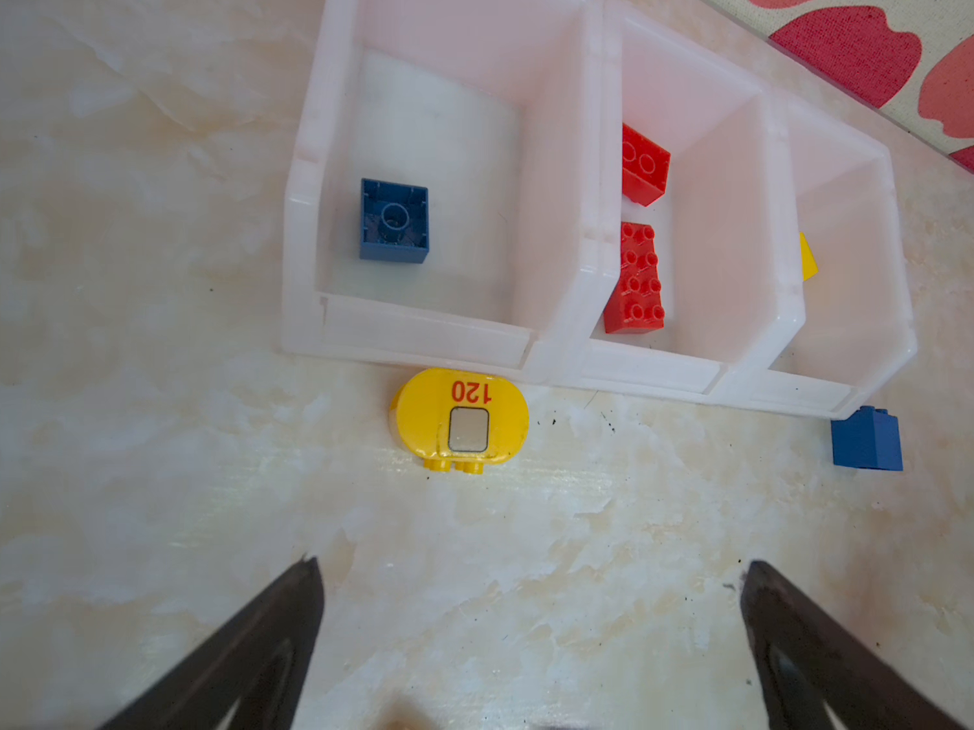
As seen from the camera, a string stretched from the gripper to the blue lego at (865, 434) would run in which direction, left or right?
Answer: right
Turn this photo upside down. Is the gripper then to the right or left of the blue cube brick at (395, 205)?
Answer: left
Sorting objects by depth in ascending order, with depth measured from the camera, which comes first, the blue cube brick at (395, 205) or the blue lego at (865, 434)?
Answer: the blue cube brick
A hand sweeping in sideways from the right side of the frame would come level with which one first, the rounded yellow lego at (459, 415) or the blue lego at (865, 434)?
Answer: the blue lego
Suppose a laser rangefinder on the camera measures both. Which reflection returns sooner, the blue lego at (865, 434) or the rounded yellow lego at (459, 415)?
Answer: the rounded yellow lego
